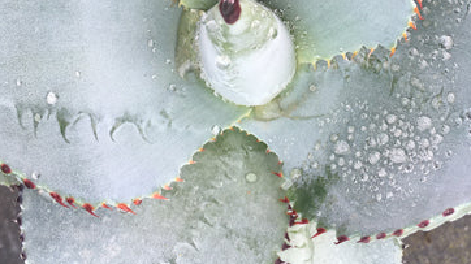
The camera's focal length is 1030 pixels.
**What's the distance to the gray-green leaf at pixel column 70, row 72 from the camera position? Tell me briefly.**
0.323 m from the camera.

**How far should the jaws open to grab the central leaf bud? Tell me briefly.**
Somewhere near 0.029 m.

**I want to know how far the central leaf bud is from the camera. Tell me briefly.**
About 0.309 m.

